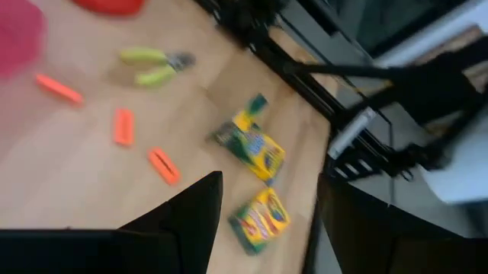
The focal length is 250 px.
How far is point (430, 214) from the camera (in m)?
2.873
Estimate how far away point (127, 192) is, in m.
0.342
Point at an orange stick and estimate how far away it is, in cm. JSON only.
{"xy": [55, 87], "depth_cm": 32.1}
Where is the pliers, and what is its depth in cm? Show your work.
Position in the image: (173, 62)
Edges: (157, 49), (157, 84)
Apparent size = 84 - 49 = 35 px
Real size: about 6.4 cm
Distance = focal length * real size / apparent size = 250 * 6.4 / 35 = 45.7 cm
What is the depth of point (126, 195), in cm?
34.0
